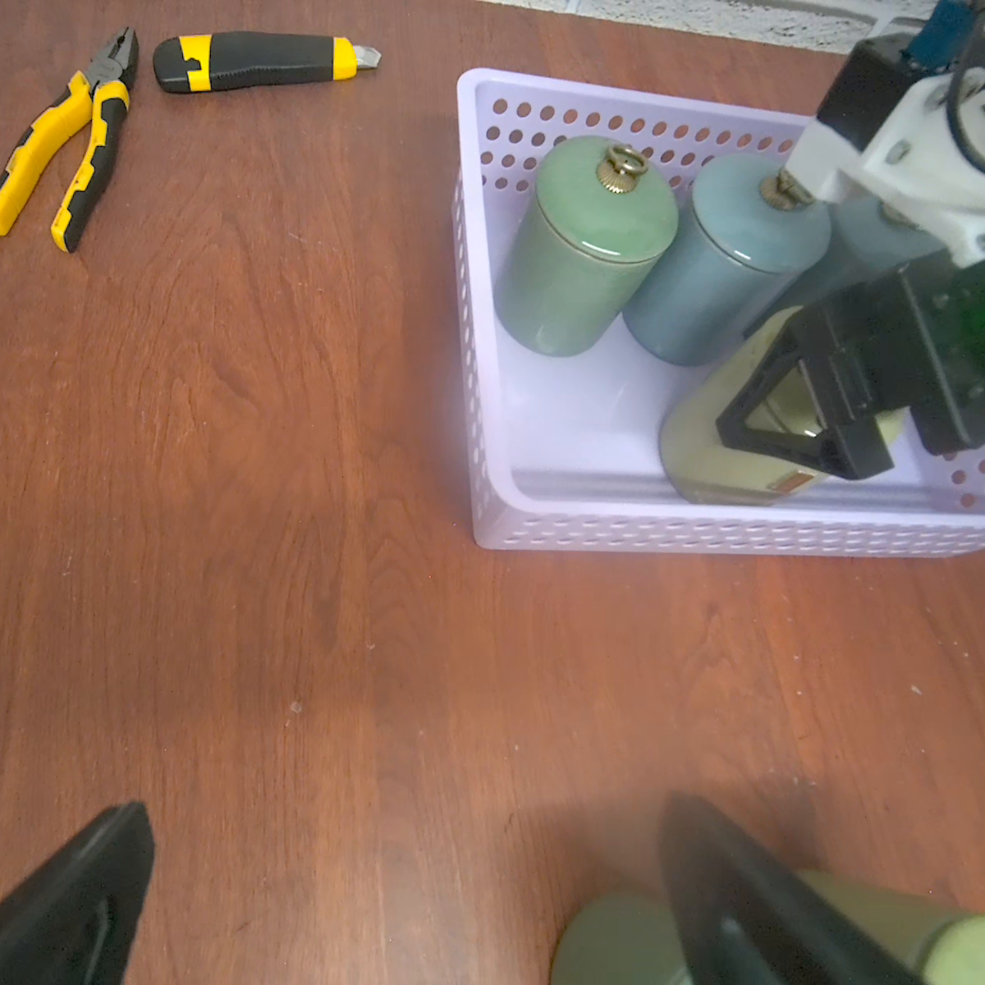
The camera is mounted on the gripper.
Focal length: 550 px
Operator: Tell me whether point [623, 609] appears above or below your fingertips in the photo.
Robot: Above
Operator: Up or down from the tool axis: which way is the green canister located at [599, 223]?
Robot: Up
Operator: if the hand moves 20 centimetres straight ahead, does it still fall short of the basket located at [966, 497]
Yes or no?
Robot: Yes
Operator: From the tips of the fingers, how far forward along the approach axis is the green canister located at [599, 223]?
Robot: Approx. 24.9 centimetres
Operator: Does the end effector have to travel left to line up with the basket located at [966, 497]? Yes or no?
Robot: No
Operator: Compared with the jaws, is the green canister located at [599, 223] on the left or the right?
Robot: Right
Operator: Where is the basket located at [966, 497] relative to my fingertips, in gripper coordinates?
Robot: 34.7 centimetres to the right, 6.3 centimetres down, 24.7 centimetres forward
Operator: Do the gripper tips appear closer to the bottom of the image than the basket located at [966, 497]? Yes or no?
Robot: Yes
